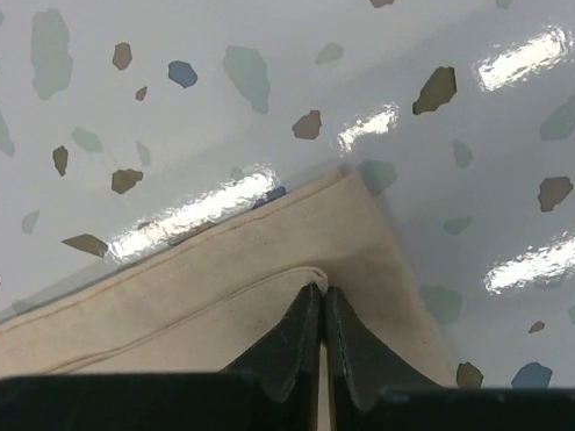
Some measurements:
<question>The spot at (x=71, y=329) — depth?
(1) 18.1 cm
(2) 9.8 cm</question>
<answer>(1) 18.1 cm</answer>
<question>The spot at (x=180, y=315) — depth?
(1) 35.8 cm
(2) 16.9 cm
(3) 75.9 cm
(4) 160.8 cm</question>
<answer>(2) 16.9 cm</answer>
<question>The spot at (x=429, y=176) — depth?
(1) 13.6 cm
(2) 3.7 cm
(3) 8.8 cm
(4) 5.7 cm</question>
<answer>(1) 13.6 cm</answer>
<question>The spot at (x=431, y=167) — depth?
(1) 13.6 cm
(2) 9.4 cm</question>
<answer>(1) 13.6 cm</answer>
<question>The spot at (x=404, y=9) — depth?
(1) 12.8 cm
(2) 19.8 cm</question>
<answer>(1) 12.8 cm</answer>
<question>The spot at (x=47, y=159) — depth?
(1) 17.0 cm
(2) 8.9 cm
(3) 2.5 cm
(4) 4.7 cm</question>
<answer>(1) 17.0 cm</answer>
